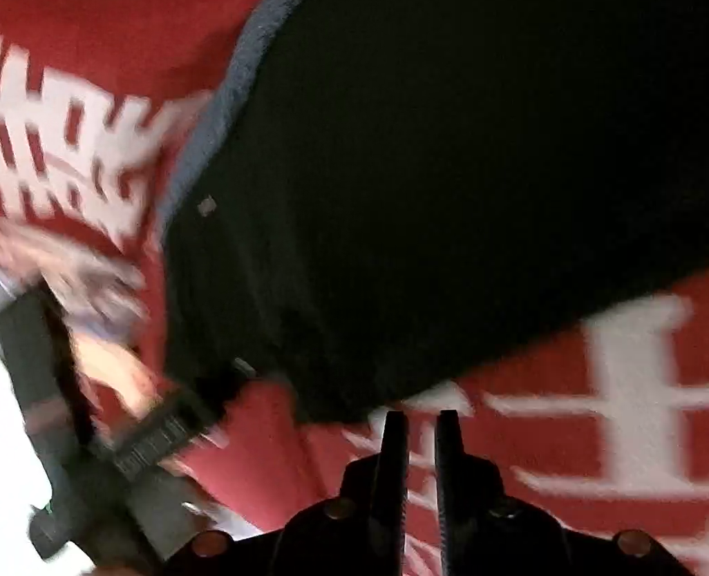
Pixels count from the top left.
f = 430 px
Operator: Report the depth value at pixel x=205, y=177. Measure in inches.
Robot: 11.9 inches
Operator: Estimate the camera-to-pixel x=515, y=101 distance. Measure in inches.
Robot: 3.9 inches
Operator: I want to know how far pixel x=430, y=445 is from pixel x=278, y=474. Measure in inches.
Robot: 8.7 inches
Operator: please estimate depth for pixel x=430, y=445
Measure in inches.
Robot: 6.1 inches
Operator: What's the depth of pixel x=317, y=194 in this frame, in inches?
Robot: 7.0 inches
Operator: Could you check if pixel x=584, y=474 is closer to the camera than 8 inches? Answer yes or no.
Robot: Yes
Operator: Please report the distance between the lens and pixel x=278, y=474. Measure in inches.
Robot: 13.0 inches
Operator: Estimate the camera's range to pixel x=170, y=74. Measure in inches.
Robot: 12.2 inches
